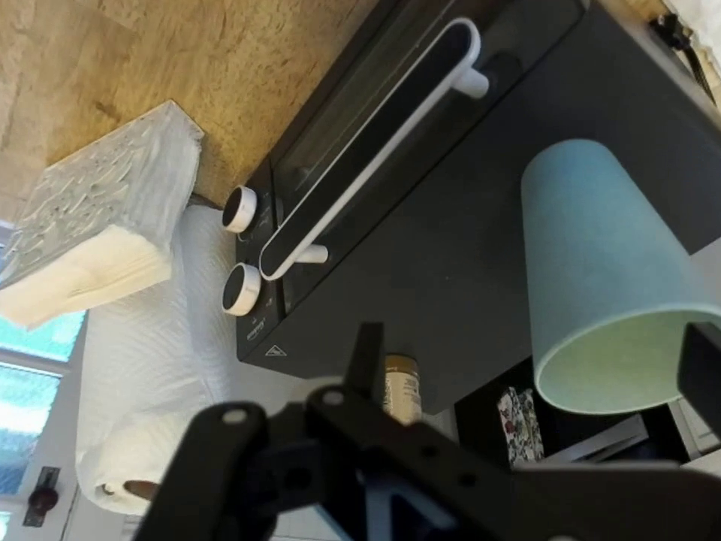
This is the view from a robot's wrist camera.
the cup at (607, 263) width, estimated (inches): 3
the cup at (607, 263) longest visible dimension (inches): 5
